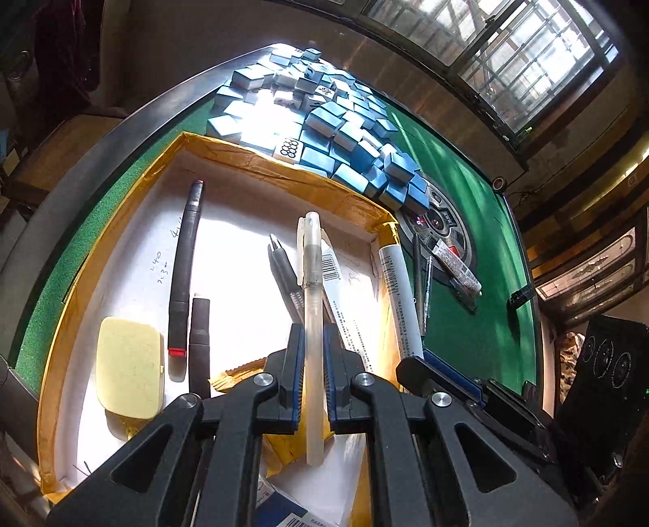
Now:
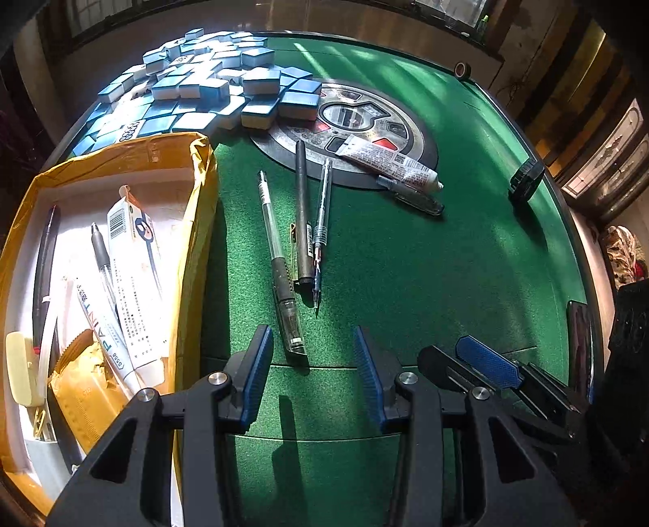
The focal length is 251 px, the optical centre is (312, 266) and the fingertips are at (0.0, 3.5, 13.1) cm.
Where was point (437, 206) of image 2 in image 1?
[474, 305]
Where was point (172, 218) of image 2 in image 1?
[349, 267]
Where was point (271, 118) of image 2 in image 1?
[401, 205]
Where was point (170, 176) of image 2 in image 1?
[343, 226]
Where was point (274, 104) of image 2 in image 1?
[405, 194]
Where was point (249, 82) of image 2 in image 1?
[395, 166]
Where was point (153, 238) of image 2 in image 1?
[342, 282]
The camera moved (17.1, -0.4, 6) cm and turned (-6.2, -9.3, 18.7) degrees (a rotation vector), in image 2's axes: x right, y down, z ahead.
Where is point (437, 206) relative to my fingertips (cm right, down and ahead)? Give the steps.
Match in image 1: (474, 305)
Lens distortion: too large to triangulate
Depth ≈ 20.5 cm
Right of the camera ≈ 11.5 cm
Down from the camera ≈ -5.6 cm
Offset = (right, down, depth) - fingertips = (11.5, -5.6, 20.5) - (0.0, 3.5, 13.1) = (11.5, -9.1, 7.4) cm
Between the fingers? no
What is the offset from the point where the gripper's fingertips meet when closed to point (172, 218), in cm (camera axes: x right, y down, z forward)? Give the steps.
Match in image 1: (349, 267)
Lens distortion: too large to triangulate
Depth ≈ 16.6 cm
Right of the camera ≈ -10.6 cm
Down from the camera ≈ -3.7 cm
Offset = (right, down, depth) - fingertips = (-10.6, -3.7, 16.6) - (0.0, 3.5, 13.1) = (-10.6, -7.2, 3.5) cm
Between the fingers? no
